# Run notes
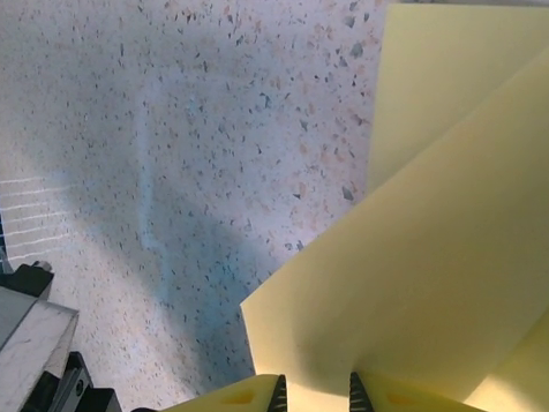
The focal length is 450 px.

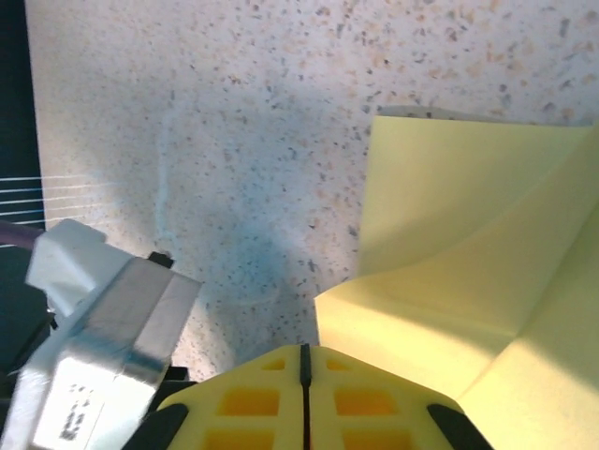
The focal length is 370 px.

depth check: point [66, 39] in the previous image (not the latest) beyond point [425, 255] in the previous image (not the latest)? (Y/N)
Y
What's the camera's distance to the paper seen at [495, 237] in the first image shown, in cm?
Its depth is about 8.2 centimetres.
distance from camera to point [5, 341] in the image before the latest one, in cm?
9.6 centimetres or so.
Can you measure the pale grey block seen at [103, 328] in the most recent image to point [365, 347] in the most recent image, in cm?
8.7 centimetres or so.
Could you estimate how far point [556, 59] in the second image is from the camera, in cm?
About 8.2 centimetres from the camera.
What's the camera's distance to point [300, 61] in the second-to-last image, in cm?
About 12.4 centimetres.
